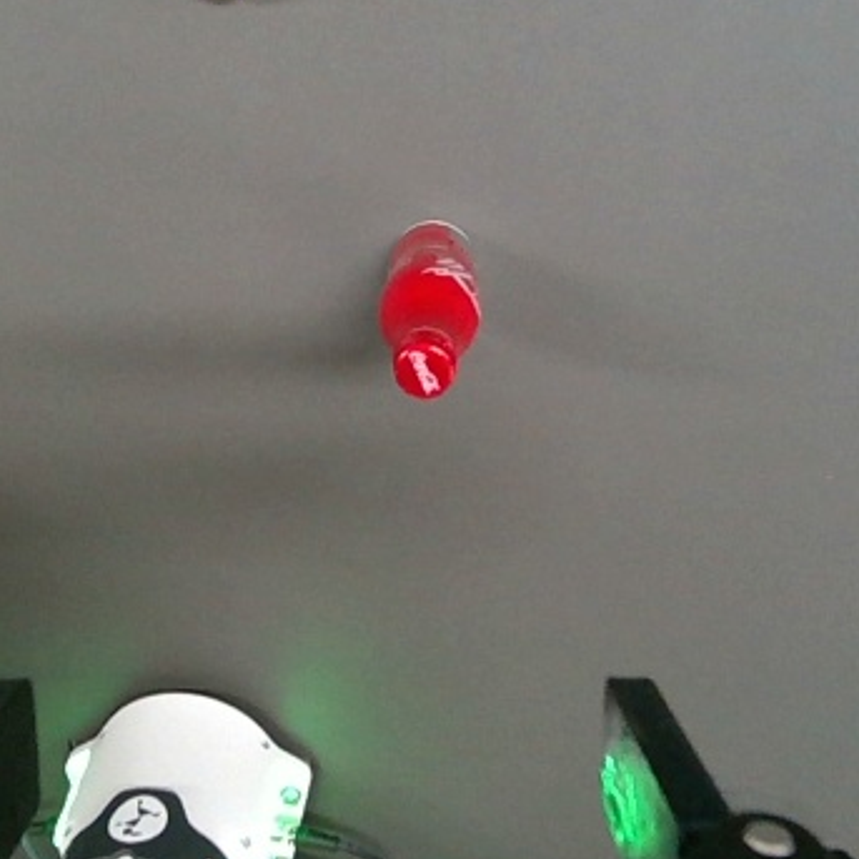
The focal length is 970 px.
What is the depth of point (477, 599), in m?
0.676
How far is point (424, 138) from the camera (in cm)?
56.8
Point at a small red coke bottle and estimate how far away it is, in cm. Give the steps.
Pixel: (426, 301)
Edges: (381, 310), (479, 310)
Size in pixels = 479 - 381 = 98 px
Actual size ≈ 4.8 cm
Distance = focal length · actual size / size in pixels = 970 · 4.8 / 98 = 47.5 cm
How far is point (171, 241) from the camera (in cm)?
59.9
